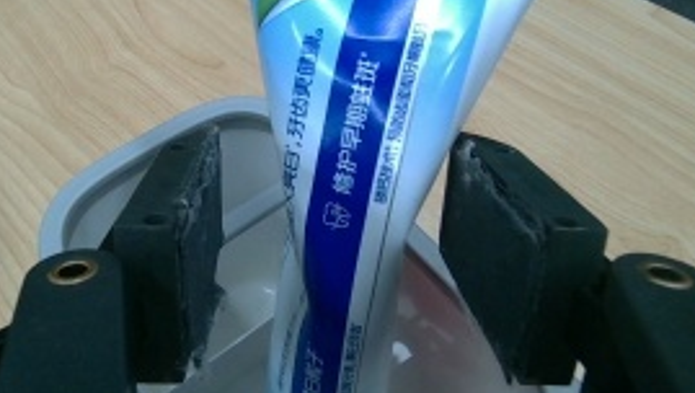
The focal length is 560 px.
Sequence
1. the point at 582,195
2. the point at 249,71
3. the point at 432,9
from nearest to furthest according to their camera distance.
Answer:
the point at 432,9 < the point at 582,195 < the point at 249,71

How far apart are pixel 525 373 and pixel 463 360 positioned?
0.149 ft

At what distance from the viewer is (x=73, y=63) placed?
0.999 ft

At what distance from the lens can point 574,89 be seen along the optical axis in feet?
1.069

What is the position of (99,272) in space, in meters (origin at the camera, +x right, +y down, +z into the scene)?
(-0.031, 0.010, 0.068)

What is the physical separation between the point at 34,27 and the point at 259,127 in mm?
252

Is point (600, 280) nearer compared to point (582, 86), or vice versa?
point (600, 280)

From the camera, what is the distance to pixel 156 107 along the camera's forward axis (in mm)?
291

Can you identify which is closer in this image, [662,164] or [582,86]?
[662,164]

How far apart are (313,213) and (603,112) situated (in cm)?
26.5

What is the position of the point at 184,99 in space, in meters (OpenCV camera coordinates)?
(-0.089, -0.053, 0.296)

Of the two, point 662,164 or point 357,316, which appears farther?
point 662,164

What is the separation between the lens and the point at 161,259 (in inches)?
2.90

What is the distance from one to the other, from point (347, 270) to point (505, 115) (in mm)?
235

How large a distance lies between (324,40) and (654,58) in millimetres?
315

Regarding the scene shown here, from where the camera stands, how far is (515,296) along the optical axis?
84 millimetres

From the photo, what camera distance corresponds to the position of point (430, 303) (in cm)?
13.6

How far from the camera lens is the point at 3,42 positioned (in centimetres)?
31.0

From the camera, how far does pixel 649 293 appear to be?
70 mm

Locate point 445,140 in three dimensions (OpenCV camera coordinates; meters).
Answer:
(0.016, -0.009, 0.096)

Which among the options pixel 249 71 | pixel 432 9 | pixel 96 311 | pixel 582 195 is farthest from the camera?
pixel 249 71

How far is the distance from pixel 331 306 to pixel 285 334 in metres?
0.019

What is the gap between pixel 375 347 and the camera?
11.1 cm
